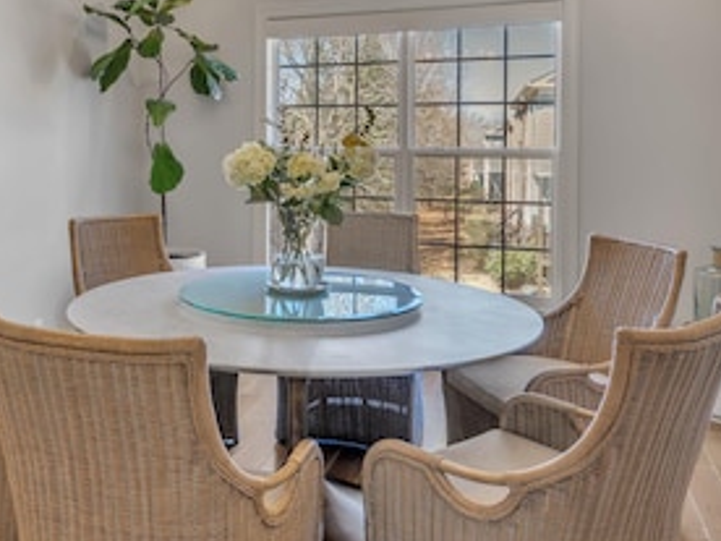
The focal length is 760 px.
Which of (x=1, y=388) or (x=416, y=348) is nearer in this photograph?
(x=1, y=388)

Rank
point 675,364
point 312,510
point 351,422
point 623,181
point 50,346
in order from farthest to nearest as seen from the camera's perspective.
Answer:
point 623,181 > point 351,422 > point 312,510 > point 675,364 > point 50,346

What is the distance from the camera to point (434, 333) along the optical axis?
2.13 m

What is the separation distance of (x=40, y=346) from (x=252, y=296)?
120 cm

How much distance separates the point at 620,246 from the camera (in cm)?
290

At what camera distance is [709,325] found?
153 cm

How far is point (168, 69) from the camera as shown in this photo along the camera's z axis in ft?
16.1

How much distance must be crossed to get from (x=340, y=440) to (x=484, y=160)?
2036mm

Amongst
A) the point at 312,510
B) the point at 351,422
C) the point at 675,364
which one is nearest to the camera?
the point at 675,364

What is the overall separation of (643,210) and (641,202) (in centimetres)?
4

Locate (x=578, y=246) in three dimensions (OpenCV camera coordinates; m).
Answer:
(1.15, -0.16, 4.44)

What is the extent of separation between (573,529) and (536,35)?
3.42 meters

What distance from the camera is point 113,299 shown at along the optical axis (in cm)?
238

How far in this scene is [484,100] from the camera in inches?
180

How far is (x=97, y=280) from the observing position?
3.15 metres

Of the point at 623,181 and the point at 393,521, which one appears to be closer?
the point at 393,521

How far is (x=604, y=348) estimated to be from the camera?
2911 millimetres

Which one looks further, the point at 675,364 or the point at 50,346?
the point at 675,364

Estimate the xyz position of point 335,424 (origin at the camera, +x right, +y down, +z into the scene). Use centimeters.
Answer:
(-13, 62, 332)

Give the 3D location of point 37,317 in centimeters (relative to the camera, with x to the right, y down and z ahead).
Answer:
(-183, 27, 417)

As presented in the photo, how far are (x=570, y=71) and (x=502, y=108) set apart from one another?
42 cm

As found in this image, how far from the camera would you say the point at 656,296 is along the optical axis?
2.71m

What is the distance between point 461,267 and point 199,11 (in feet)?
7.66
